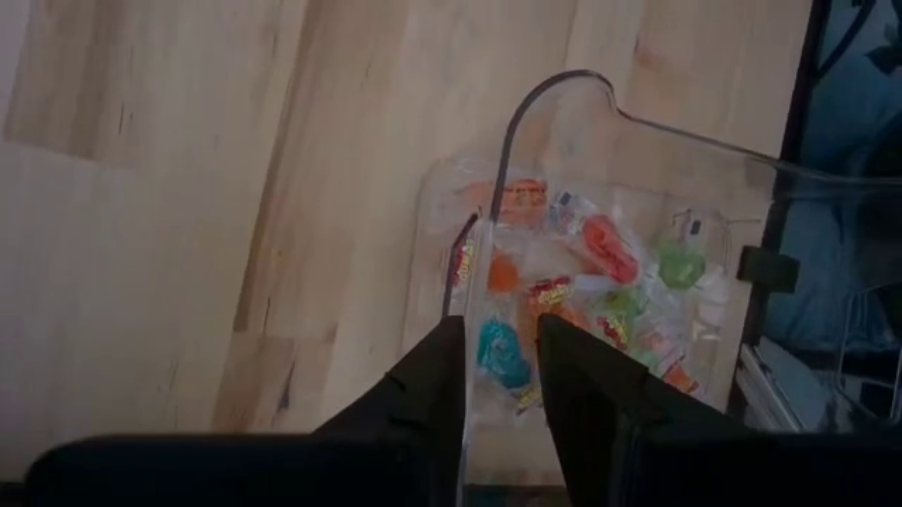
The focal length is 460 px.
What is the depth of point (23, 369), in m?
0.18
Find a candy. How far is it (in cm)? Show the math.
Pixel: (609, 251)
Endpoints: (587, 217), (629, 282)
Apparent span = sqrt((629 - 587)^2 + (282 - 217)^2) = 77 px
True span: about 4.8 cm
Depth = focal length * true span / apparent span = 460 * 4.8 / 77 = 28.7 cm
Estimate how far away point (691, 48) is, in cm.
29.3
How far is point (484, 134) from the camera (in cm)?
24.3
